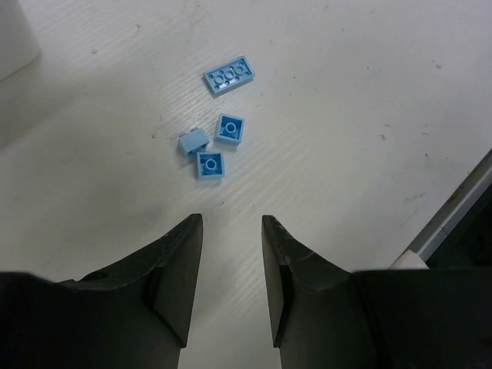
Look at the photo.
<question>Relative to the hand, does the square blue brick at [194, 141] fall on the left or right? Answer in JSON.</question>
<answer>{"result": "left"}</answer>
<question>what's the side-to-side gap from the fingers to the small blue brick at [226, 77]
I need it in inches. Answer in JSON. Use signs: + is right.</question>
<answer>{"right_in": -0.3}</answer>
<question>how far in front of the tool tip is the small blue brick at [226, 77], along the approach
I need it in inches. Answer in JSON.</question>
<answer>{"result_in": 4.0}</answer>
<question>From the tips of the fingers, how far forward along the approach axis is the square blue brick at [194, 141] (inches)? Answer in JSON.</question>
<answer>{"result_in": 2.1}</answer>
